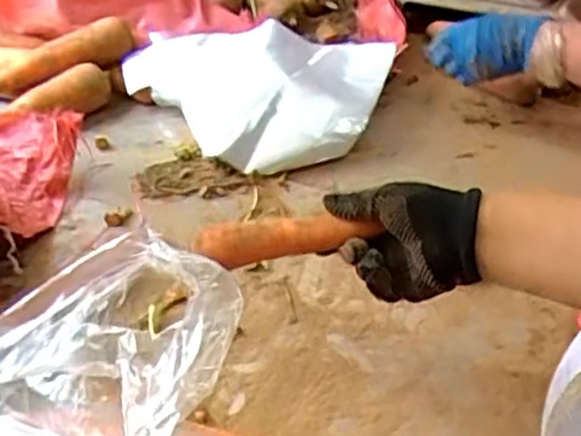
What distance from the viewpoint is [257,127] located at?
0.909 m

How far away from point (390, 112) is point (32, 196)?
18.76 inches

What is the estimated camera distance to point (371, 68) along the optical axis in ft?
3.234

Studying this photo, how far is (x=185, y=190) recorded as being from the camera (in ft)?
2.933

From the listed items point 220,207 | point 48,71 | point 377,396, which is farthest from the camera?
point 48,71

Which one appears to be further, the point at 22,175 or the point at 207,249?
the point at 22,175

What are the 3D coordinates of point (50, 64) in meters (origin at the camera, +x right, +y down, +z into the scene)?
(-0.361, -0.230, 1.075)

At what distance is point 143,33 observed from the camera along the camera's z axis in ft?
3.643

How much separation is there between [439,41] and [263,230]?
45.4 cm

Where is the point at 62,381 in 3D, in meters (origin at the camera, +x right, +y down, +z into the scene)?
(-0.126, 0.090, 0.403)

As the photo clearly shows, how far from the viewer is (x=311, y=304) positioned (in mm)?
721

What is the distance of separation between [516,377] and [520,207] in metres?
0.197

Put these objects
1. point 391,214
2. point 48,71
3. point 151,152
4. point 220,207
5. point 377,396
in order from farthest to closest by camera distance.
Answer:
point 48,71 → point 151,152 → point 220,207 → point 377,396 → point 391,214

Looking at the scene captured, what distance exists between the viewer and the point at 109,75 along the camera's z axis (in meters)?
1.053

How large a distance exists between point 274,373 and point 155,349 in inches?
11.70

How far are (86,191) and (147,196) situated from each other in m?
0.085

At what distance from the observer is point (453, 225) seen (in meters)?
0.539

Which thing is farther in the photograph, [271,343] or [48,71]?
[48,71]

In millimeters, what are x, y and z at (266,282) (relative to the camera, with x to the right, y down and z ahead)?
(-25, 65, 746)

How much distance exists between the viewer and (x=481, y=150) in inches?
35.76

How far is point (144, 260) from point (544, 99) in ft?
2.405

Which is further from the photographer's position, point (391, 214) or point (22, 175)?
point (22, 175)

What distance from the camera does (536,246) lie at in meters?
0.499
